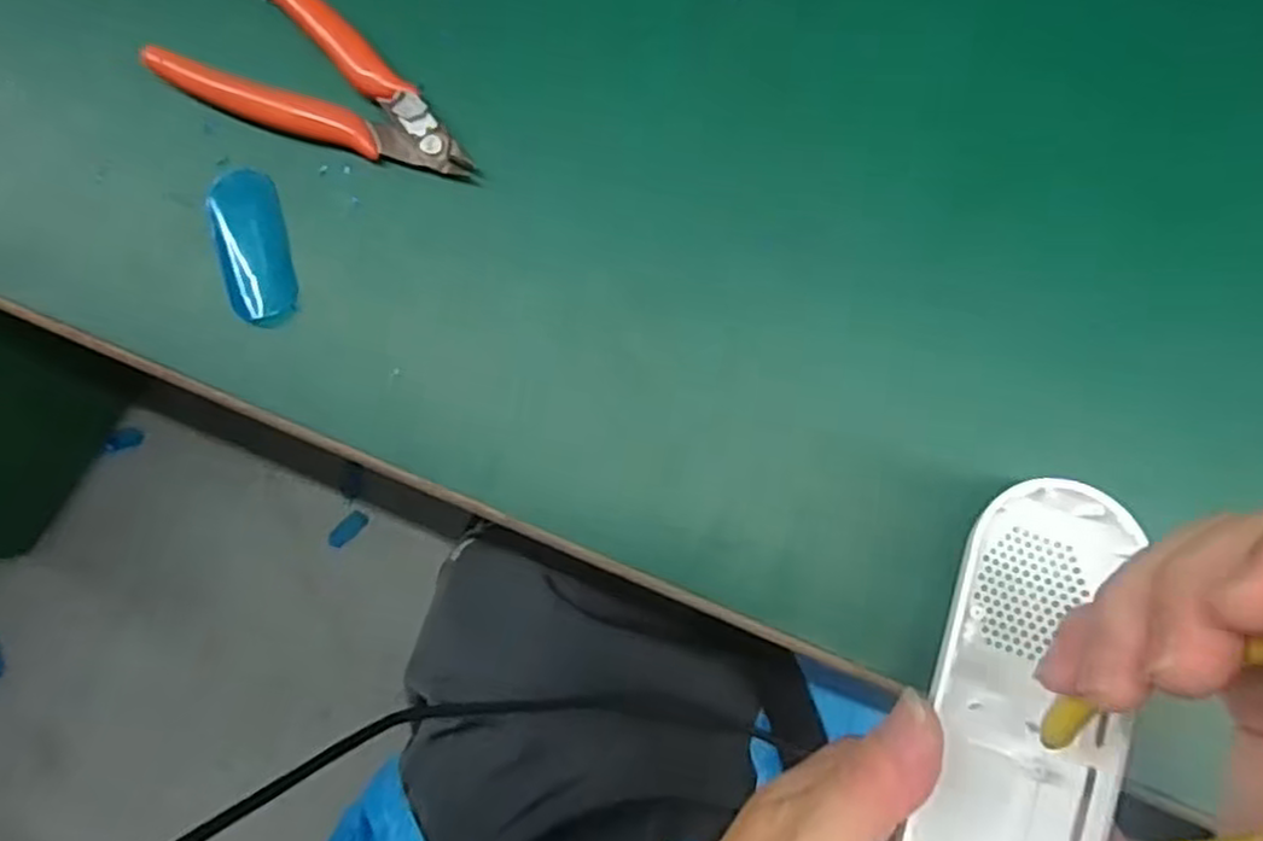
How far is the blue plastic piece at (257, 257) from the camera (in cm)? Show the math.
Endpoints: (235, 170), (271, 326)
True size ≈ 5.6 cm
Apparent size = √((271 − 235)² + (326 − 170)²) = 160 px
Focal length ≈ 770 px
Depth = focal length × true size ÷ apparent size = 770 × 5.6 ÷ 160 = 26.9 cm
